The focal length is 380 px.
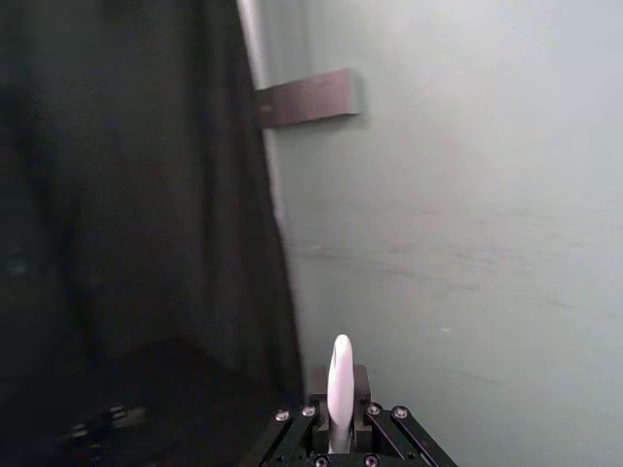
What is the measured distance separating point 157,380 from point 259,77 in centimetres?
69.2

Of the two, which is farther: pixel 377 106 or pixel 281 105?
pixel 281 105

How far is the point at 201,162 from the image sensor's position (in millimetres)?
877

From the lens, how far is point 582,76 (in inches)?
20.55

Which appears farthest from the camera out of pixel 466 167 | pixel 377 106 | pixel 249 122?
pixel 249 122

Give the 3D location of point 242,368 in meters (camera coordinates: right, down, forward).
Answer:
(-0.180, 0.356, 1.015)

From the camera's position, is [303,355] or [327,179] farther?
[303,355]

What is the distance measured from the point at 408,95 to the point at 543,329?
0.464 m

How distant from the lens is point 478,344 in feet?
2.352

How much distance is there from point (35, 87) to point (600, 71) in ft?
3.004

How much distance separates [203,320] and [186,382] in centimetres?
23.0

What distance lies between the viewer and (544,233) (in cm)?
60.1

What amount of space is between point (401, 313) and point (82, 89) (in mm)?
783

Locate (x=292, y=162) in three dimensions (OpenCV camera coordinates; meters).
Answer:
(-0.043, -0.170, 0.913)

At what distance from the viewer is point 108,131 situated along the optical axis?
0.775 meters

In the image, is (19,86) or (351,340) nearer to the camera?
(19,86)

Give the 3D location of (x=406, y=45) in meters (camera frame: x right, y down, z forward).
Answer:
(0.167, -0.331, 0.667)

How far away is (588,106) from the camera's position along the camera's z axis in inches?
20.72

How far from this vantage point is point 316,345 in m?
1.010

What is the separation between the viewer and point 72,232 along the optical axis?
77.0 cm

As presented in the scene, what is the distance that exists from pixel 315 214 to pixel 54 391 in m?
0.646

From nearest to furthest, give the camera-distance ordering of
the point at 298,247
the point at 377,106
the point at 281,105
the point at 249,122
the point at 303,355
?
the point at 377,106, the point at 281,105, the point at 249,122, the point at 298,247, the point at 303,355

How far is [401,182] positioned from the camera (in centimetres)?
74.0
